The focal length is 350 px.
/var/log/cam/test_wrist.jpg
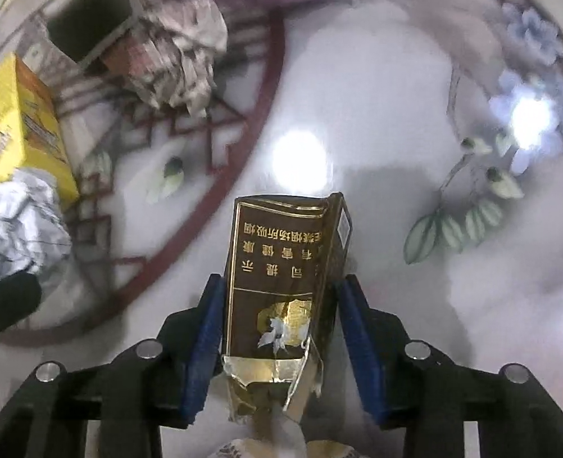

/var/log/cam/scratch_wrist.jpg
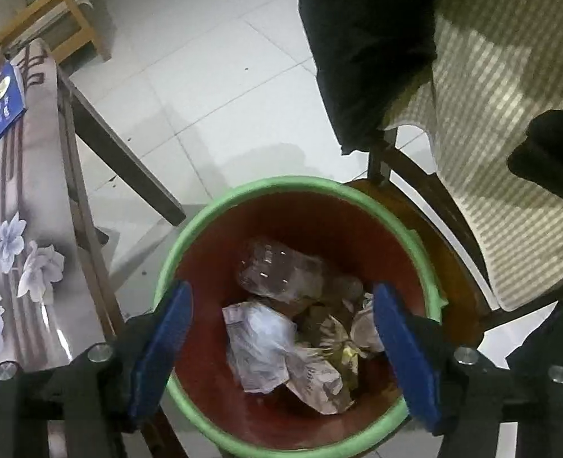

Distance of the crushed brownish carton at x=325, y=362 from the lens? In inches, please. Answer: 14.1
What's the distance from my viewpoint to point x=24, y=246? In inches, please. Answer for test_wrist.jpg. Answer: 4.4
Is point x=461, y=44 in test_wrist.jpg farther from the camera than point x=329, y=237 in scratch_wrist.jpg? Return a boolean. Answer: false
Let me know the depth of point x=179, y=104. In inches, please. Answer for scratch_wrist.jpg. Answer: 53.9
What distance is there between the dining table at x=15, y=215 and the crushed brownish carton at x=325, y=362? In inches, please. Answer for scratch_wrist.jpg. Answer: 14.5
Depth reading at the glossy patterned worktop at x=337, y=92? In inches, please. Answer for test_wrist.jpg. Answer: 7.5
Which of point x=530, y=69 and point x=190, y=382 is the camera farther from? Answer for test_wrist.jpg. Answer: point x=530, y=69
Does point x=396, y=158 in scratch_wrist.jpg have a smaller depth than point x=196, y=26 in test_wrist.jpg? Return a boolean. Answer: false
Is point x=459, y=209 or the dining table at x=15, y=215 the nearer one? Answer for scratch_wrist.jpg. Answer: dining table at x=15, y=215
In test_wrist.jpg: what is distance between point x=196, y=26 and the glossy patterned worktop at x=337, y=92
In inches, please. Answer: 3.5
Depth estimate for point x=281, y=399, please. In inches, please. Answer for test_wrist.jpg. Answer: 4.3
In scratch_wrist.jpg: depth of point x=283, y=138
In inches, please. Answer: 46.6
